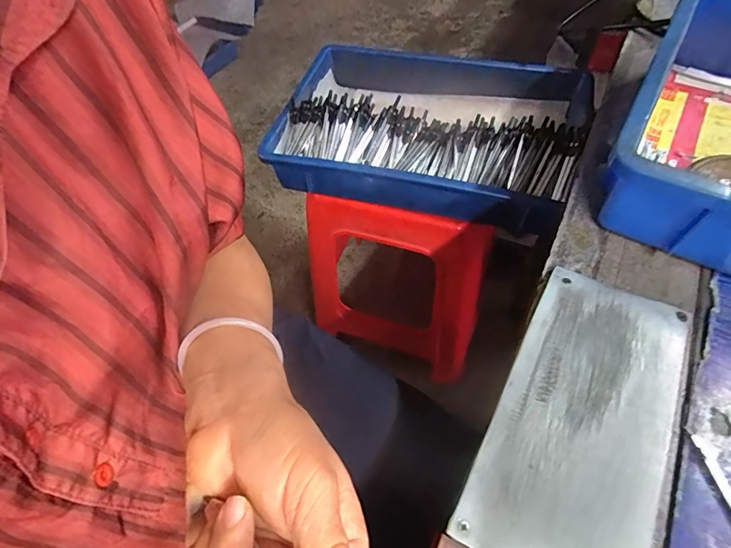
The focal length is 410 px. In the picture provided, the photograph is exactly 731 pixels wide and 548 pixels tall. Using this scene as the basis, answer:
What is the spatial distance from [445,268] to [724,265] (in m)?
0.364

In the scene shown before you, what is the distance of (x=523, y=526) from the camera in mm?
219

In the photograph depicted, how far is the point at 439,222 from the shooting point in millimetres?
561

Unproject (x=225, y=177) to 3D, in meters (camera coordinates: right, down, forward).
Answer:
(-0.096, -0.066, 0.283)

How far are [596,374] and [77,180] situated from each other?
31.6 cm

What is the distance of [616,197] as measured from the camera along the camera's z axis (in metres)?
0.294

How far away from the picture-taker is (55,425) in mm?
217

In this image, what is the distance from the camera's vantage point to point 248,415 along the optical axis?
195mm

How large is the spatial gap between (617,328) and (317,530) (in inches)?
9.19

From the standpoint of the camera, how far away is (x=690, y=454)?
9.38 inches

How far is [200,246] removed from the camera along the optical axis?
0.257 metres

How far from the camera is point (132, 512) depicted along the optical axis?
0.831 feet

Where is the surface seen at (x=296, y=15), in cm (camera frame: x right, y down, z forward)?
(-28.8, -107.2, 169.7)

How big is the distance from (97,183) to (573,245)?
32.4 cm

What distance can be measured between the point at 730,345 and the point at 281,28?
186.7 centimetres

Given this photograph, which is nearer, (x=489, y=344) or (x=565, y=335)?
(x=565, y=335)

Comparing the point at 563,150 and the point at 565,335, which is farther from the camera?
the point at 563,150

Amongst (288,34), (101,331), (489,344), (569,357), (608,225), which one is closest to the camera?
(101,331)

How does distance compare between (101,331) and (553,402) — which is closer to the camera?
(101,331)

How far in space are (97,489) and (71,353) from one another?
0.279 ft

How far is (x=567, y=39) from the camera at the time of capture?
4.200 ft

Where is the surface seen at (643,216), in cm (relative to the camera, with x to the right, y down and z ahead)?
(20.0, -4.2, 29.5)

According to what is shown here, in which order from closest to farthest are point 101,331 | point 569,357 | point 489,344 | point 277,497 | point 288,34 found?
point 277,497, point 101,331, point 569,357, point 489,344, point 288,34
